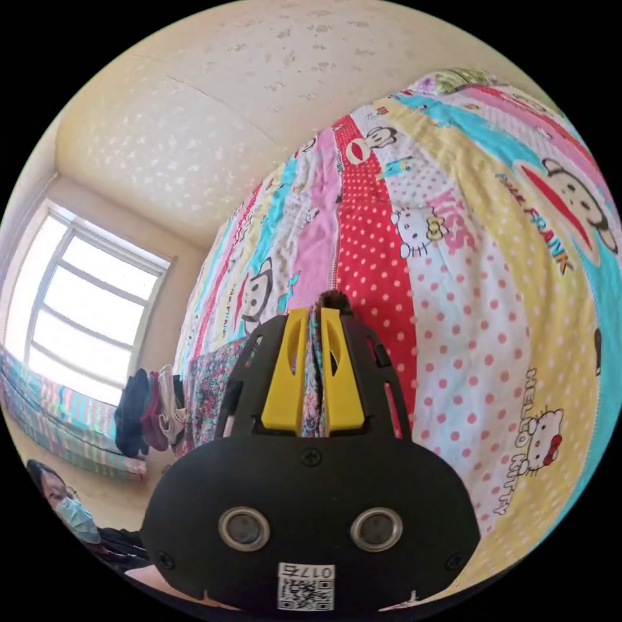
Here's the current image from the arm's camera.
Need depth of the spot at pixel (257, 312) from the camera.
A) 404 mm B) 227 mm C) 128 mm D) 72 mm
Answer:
A) 404 mm
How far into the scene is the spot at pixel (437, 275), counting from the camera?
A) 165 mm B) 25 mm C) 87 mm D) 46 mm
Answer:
A) 165 mm
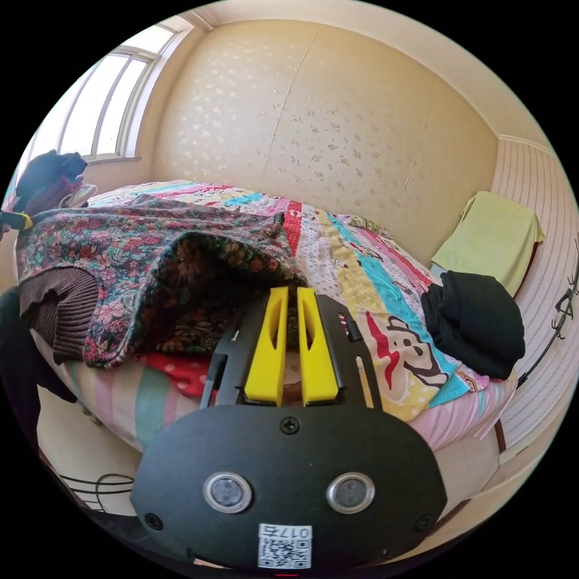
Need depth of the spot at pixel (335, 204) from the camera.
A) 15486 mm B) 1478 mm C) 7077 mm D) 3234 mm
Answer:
B) 1478 mm
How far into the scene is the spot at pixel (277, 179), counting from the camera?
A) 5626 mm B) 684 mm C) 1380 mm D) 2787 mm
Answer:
C) 1380 mm
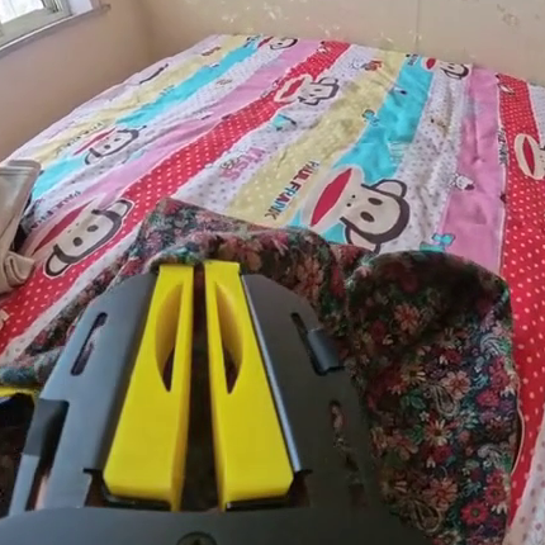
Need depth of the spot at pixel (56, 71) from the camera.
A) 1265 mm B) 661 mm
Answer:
A) 1265 mm
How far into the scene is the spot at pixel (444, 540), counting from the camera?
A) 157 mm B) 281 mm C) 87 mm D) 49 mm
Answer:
B) 281 mm
